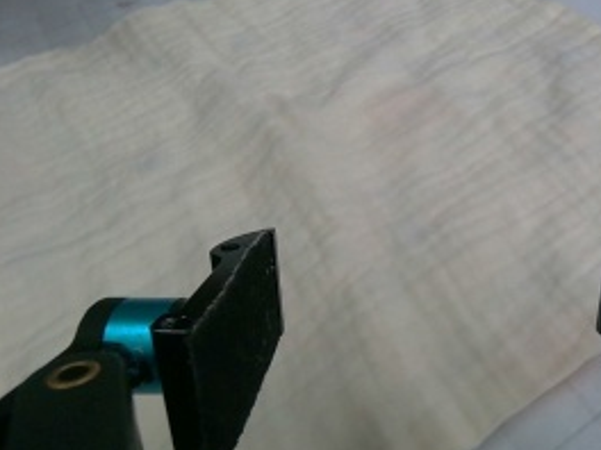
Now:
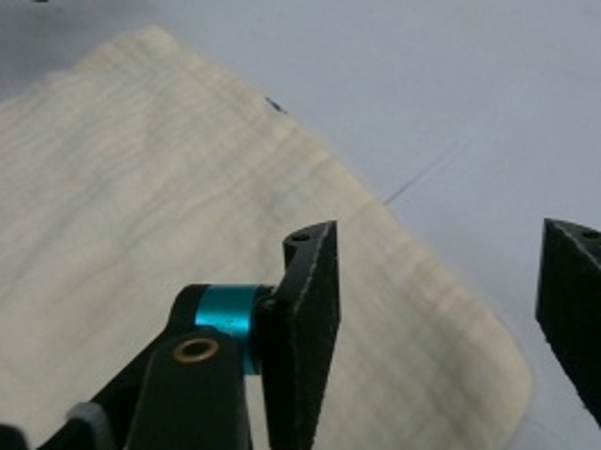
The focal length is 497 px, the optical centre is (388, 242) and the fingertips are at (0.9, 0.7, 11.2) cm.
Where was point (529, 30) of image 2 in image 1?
out of view
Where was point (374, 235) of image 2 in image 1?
out of view
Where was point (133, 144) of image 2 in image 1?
[412, 9]
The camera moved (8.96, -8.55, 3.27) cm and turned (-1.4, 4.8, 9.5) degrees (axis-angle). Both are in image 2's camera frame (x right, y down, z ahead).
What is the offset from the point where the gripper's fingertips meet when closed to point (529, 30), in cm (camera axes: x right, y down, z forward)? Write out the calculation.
Same point in image 1: out of view, so can't triangulate
Depth by eye ≈ 24.6 cm
Right of the camera = (x - centre x) * depth / focal length = (529 - 388) * 24.6 / 497 = 7.0 cm
Down from the camera = (y - centre y) * depth / focal length = (30 - 242) * 24.6 / 497 = -10.5 cm
From the fingertips = (right, down, depth) - fingertips = (7.0, -10.5, 24.6) - (0.9, 0.7, 11.2) = (6.1, -11.2, 13.4) cm
If I closed now, would that point be between the fingertips? no
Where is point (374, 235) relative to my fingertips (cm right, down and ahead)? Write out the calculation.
Same point in image 1: out of view, so can't triangulate
Depth by eye ≈ 18.7 cm
Right of the camera = (x - centre x) * depth / focal length = (374 - 388) * 18.7 / 497 = -0.5 cm
Down from the camera = (y - centre y) * depth / focal length = (235 - 242) * 18.7 / 497 = -0.3 cm
From the fingertips = (right, down, depth) - fingertips = (-0.5, -0.3, 18.7) - (0.9, 0.7, 11.2) = (-1.4, -1.0, 7.5) cm
If I closed now, would that point be between the fingertips? no
